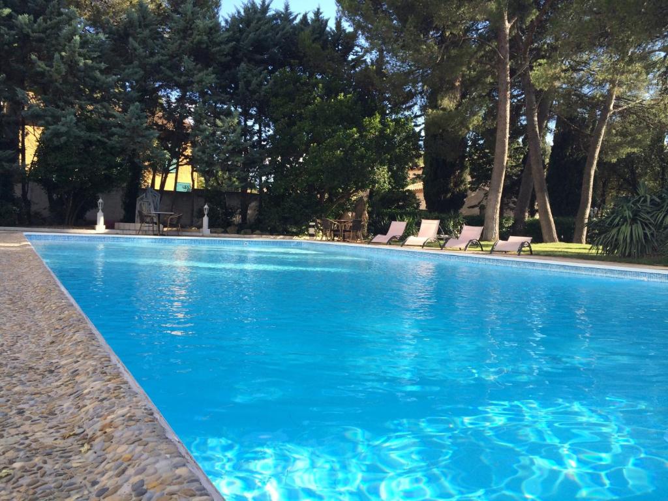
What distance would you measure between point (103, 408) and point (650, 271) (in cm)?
1089

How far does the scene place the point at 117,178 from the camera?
2116 cm

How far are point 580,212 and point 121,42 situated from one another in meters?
18.8

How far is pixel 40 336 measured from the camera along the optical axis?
4301 millimetres

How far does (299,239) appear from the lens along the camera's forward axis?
2022 cm

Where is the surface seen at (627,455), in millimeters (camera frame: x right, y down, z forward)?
(1649, 1154, 3191)

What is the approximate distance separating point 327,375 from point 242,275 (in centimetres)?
619

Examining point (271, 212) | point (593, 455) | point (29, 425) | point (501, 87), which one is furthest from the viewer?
point (271, 212)

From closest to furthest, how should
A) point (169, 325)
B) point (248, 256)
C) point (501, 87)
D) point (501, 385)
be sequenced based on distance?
point (501, 385), point (169, 325), point (248, 256), point (501, 87)

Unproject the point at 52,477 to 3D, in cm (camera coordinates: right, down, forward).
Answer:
(-105, 85, 212)

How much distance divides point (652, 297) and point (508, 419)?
659cm

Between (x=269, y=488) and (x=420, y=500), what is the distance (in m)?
0.74

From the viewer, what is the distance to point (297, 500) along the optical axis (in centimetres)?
269

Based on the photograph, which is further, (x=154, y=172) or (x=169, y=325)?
(x=154, y=172)

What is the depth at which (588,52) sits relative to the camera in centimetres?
1616

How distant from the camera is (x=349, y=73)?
2227 cm

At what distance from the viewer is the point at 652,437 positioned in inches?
134

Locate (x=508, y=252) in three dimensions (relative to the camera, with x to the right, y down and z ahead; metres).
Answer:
(4.75, 0.04, 15.45)

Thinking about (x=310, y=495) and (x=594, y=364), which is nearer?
(x=310, y=495)

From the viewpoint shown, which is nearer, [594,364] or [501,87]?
[594,364]

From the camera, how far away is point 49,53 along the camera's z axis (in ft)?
65.3

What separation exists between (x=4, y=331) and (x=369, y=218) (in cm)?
1936

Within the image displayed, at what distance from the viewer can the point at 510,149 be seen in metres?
28.0
